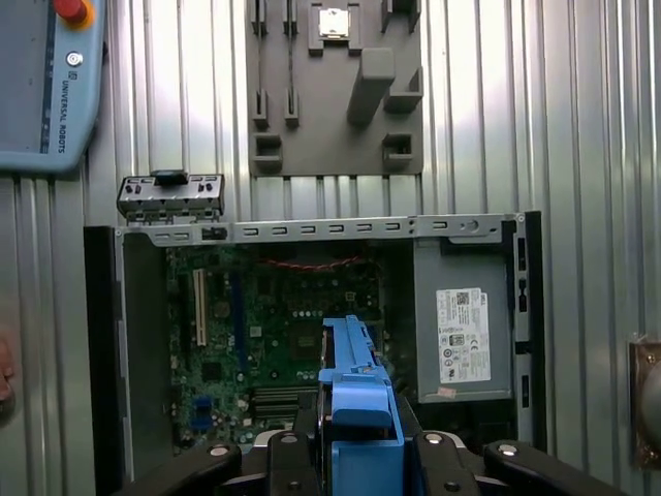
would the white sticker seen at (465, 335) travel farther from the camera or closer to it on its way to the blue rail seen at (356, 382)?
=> closer
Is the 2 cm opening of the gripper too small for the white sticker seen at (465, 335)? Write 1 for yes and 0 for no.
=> 1
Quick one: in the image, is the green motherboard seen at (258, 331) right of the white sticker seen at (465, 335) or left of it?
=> left
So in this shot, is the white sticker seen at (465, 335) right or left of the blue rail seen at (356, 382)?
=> right
